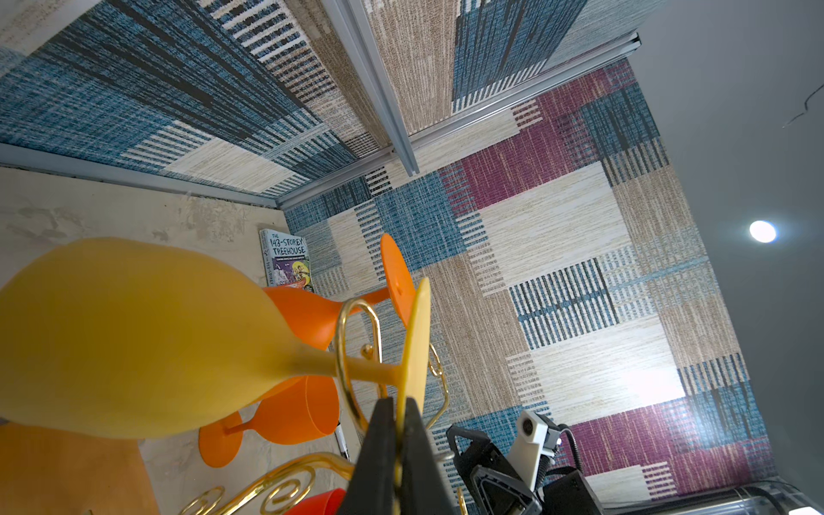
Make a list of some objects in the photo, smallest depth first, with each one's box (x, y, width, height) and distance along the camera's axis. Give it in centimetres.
orange plastic wine glass: [198, 376, 142, 92], 35.0 cm
book: [259, 229, 55, 63], 67.4 cm

